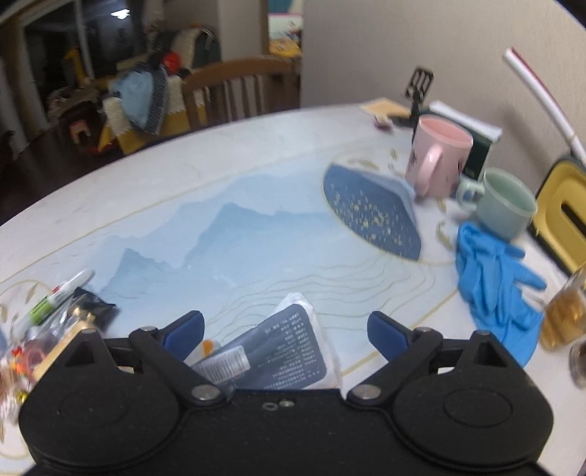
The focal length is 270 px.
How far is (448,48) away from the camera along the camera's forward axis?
405mm

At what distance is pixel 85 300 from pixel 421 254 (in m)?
0.364

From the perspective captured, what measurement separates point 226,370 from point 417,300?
0.631 feet

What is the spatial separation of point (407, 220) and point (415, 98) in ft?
1.136

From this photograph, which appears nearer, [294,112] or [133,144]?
[294,112]

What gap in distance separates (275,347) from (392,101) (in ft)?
2.379

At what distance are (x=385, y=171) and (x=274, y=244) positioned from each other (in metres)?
0.216

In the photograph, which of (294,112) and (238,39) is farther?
(238,39)

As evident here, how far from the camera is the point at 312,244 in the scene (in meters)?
0.292

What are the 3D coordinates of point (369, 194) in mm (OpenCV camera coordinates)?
(110, -75, 348)

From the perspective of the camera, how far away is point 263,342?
0.524ft

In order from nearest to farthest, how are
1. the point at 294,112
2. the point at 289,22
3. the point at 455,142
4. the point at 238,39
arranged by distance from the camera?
the point at 455,142 < the point at 294,112 < the point at 238,39 < the point at 289,22

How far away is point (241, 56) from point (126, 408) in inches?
83.89

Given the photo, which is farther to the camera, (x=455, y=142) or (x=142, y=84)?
(x=142, y=84)

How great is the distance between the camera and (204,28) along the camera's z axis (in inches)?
52.77

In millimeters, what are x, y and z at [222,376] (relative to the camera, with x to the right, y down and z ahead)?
(-39, 75, 148)

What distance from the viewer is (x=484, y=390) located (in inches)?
1.85

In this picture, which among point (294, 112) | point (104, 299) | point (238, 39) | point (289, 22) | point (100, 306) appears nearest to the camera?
point (100, 306)

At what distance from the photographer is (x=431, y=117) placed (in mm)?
316

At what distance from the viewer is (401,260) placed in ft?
0.909

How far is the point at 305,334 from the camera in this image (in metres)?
0.174

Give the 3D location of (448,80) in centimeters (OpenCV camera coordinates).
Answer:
(37.0, -39.0, 45.5)

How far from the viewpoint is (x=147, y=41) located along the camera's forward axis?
292.9 cm
